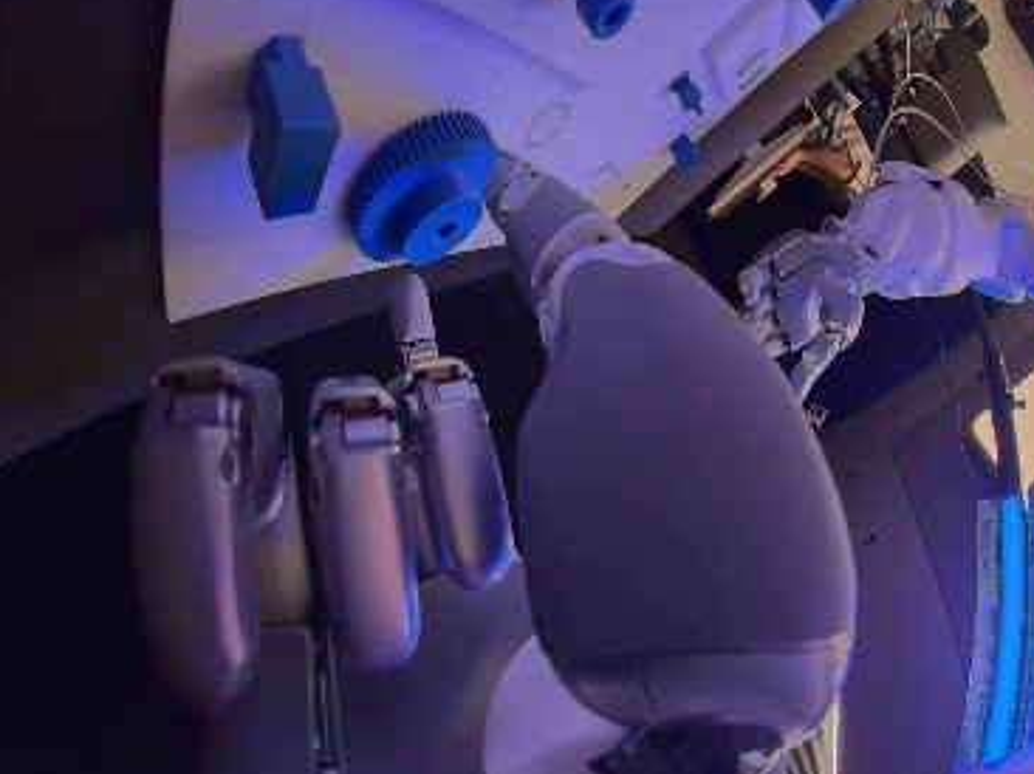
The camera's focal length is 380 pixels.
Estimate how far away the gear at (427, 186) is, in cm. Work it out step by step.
Actual size ≈ 5.6 cm
Opposite edges: (362, 252), (486, 128)
Size in the image = √((486 - 362)² + (252 - 128)²) = 175 px
Depth = focal length · actual size / size in the image = 380 · 5.6 / 175 = 12.2 cm
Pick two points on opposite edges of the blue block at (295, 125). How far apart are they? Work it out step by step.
Actual size ≈ 3.1 cm
Opposite edges: (295, 38), (295, 216)
Size in the image = 216 - 38 = 178 px
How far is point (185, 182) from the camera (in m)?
0.073
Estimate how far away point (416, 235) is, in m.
0.128
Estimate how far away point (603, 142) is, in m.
0.218
